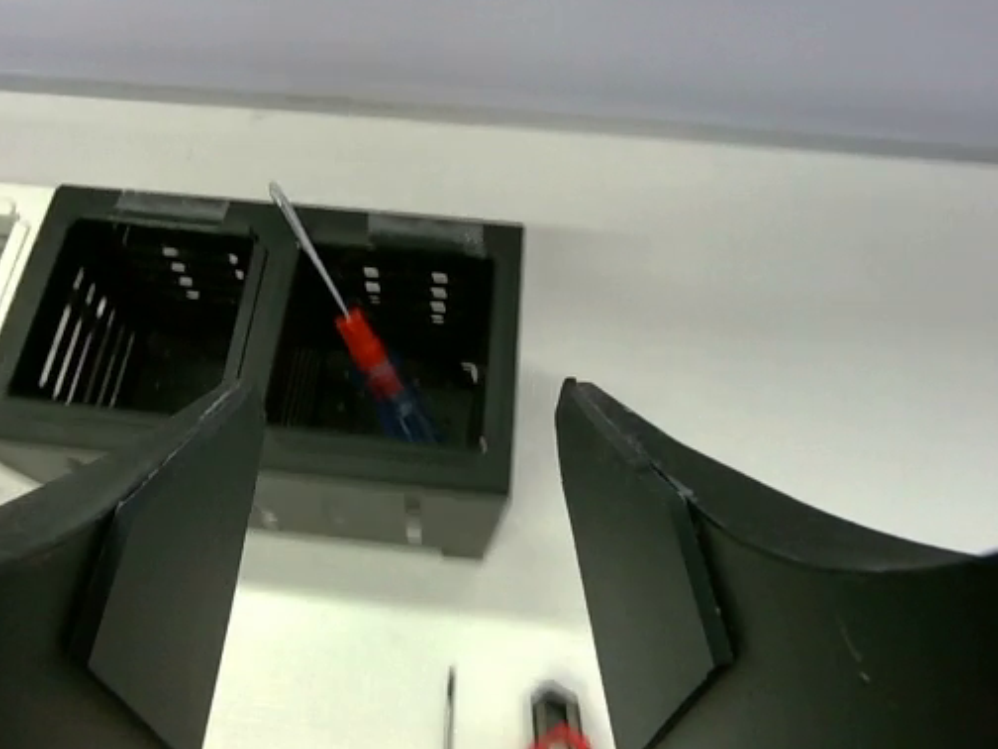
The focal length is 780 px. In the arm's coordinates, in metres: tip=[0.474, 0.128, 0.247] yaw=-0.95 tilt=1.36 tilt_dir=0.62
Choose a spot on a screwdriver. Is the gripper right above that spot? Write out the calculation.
Screwdriver: at (404, 421)
Going straight down, the gripper lands at: (413, 586)
Offset right in the picture ≈ -0.003 m
Offset up in the picture ≈ 0.050 m
Picture right, in the arm's axes = (cos(yaw), sin(yaw)) = (cos(-0.95), sin(-0.95)) = (0.582, -0.813)
Picture up, in the arm's axes = (-sin(yaw), cos(yaw)) = (0.813, 0.582)
Move = offset right × picture right + offset up × picture up = -0.003 × (0.582, -0.813) + 0.050 × (0.813, 0.582) = (0.039, 0.032) m
New position = tip + move = (0.474, 0.128) + (0.039, 0.032) = (0.513, 0.160) m
Length of the move = √(0.039² + 0.032²) = 0.050 m
Lined up (within 0.02 m)? 0.050 ≥ 0.02, so no
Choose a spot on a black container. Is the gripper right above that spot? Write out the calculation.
Black container: at (155, 300)
Going straight down, the gripper lands at: (413, 586)
Offset right in the picture ≈ -0.120 m
Offset up in the picture ≈ 0.116 m
Picture right, in the arm's axes = (cos(yaw), sin(yaw)) = (cos(-0.95), sin(-0.95)) = (0.582, -0.813)
Picture up, in the arm's axes = (-sin(yaw), cos(yaw)) = (0.813, 0.582)
Move = offset right × picture right + offset up × picture up = -0.120 × (0.582, -0.813) + 0.116 × (0.813, 0.582) = (0.024, 0.165) m
New position = tip + move = (0.474, 0.128) + (0.024, 0.165) = (0.498, 0.293) m
Length of the move = √(0.024² + 0.165²) = 0.167 m
Lined up (within 0.02 m)? 0.167 ≥ 0.02, so no
